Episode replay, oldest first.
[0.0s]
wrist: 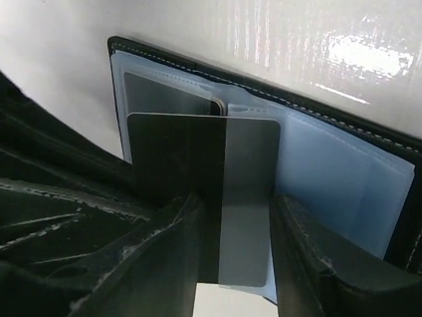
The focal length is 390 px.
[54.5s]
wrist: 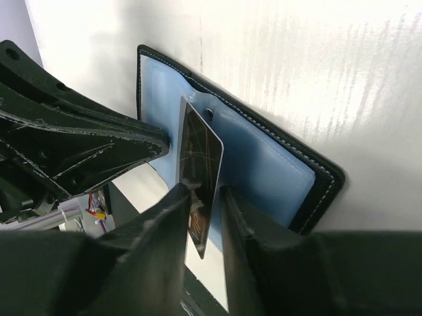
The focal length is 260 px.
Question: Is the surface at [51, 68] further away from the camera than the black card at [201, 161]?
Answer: Yes

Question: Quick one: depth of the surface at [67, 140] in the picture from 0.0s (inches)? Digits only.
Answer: 6.2

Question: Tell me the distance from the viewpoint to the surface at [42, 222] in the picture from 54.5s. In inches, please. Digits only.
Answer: 26.1

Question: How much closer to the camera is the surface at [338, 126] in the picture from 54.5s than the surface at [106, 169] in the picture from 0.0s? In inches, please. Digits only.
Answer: 2.3

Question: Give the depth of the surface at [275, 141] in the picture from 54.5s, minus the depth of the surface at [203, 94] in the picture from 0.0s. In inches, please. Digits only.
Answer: -1.5

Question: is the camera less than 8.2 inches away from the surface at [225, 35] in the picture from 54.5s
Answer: Yes

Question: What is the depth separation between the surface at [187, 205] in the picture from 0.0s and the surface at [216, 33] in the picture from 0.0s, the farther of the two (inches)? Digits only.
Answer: 1.0

